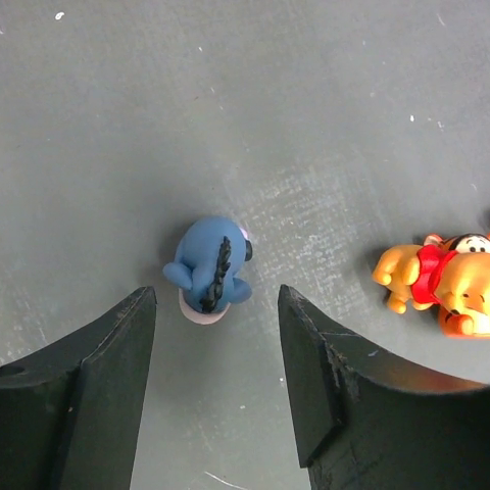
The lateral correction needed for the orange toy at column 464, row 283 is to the right.
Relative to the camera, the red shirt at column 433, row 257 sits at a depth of 16.4 centimeters.
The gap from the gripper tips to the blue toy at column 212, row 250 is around 1.8 centimeters.
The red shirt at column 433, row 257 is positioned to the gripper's right.
